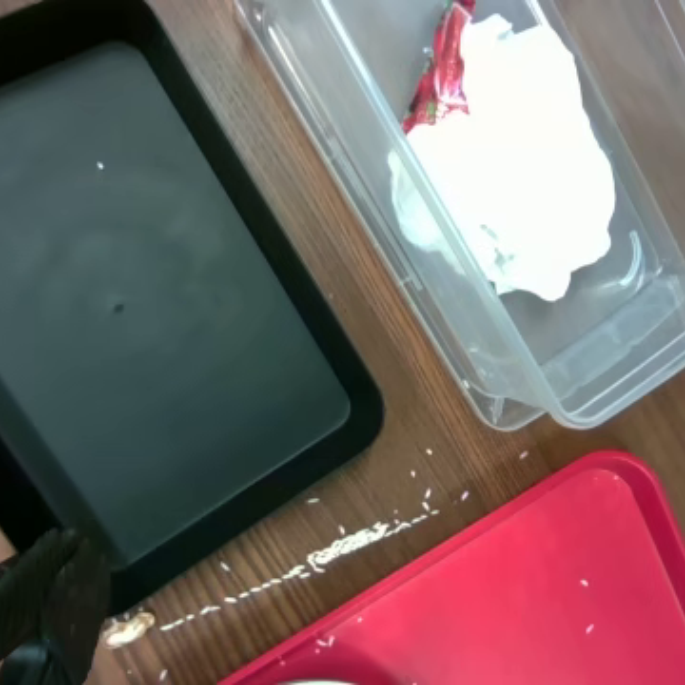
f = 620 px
Prompt: Would the black tray at (39, 236) have to move leftward in the picture to reach its centre?
Response: no

Prompt: Assuming x increases rightward, does the black tray at (39, 236) have a smaller x-coordinate than the image's centre pixel?
Response: yes

